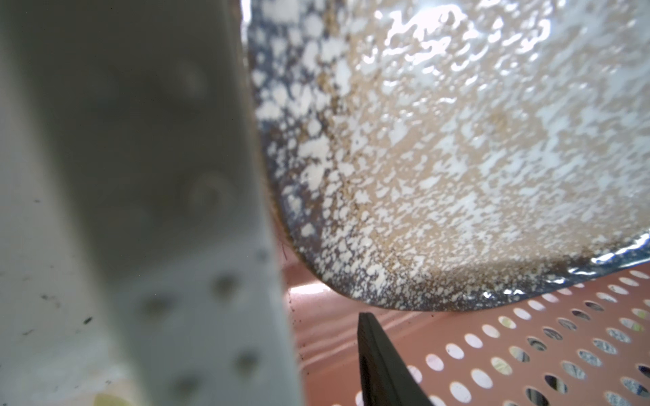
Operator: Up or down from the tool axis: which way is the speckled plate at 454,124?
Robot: Up
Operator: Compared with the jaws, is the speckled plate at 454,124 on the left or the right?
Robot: Right
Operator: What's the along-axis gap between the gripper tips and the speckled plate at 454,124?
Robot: About 0.018 meters
